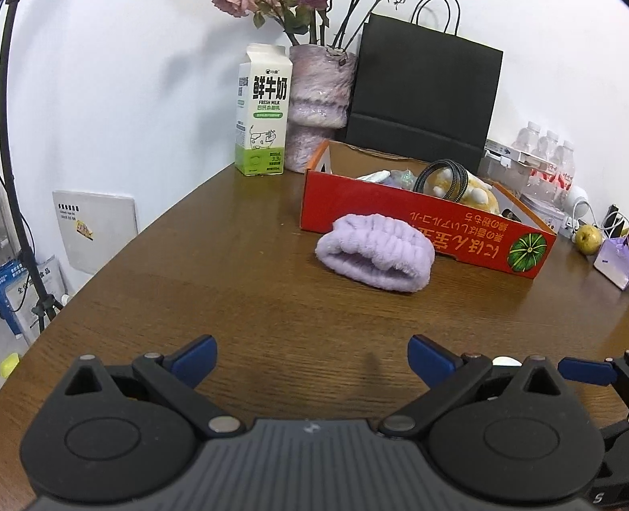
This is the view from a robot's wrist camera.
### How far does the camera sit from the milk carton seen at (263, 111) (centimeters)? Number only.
43.9

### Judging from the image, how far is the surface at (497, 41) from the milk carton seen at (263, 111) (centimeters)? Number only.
52.8

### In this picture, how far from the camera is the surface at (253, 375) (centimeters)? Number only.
16.8

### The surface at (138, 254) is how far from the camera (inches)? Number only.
10.1

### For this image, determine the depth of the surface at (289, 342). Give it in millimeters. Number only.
196

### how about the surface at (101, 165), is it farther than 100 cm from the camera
no

